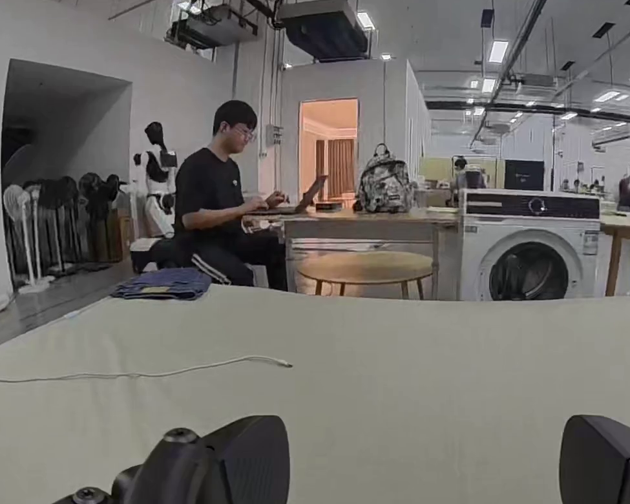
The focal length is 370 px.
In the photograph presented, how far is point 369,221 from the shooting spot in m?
1.626

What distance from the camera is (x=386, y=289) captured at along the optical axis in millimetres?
1666

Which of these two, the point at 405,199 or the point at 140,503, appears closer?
the point at 140,503

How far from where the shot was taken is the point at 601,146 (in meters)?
6.203

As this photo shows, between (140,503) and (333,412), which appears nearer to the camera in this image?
(140,503)

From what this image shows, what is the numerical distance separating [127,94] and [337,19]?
10.402 ft

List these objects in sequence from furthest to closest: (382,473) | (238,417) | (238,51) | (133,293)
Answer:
(238,51) → (133,293) → (238,417) → (382,473)

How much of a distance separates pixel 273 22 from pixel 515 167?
5.841m

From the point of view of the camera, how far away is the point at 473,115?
24.940 feet

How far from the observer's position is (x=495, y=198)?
1.319m

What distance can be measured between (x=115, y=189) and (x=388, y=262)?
365.3 cm

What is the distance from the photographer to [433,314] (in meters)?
0.839

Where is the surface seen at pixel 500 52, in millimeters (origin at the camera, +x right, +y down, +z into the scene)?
(3404, -4010, 5886)

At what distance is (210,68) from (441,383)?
265.35 inches

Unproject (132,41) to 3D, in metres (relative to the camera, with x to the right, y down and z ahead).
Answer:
(-2.764, -2.838, 4.364)

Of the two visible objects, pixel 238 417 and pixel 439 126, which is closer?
pixel 238 417

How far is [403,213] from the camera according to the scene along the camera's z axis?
1638mm

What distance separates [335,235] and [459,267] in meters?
0.605

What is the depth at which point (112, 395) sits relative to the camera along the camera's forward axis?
20.81 inches

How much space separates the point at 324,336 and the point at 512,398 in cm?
40.3

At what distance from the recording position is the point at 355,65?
243.55 inches

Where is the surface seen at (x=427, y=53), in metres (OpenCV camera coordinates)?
(2.523, -4.954, 7.974)

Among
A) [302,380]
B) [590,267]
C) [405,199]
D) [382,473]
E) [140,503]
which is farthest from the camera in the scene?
[405,199]
